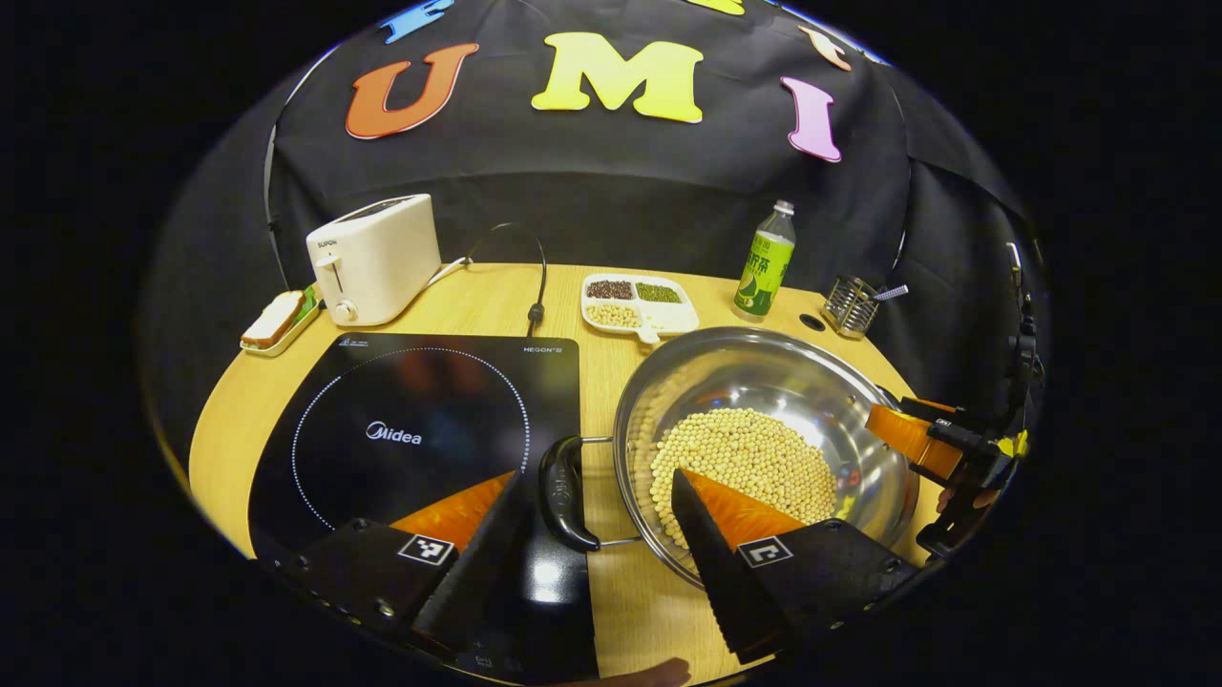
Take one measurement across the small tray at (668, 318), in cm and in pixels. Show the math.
True size ≈ 16.2 cm
Opposite edges: (580, 304), (695, 313)
Size in the image = √((695 - 580)² + (313 - 304)²) = 115 px
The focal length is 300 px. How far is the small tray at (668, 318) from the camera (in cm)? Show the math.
Depth = focal length · true size / size in the image = 300 · 16.2 / 115 = 42.3 cm
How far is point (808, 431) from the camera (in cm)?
24.0
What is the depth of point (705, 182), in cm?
50.8
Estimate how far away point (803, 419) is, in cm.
24.9
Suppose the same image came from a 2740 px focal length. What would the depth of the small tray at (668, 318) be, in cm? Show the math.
Depth = focal length · true size / size in the image = 2740 · 16.2 / 115 = 386.0 cm
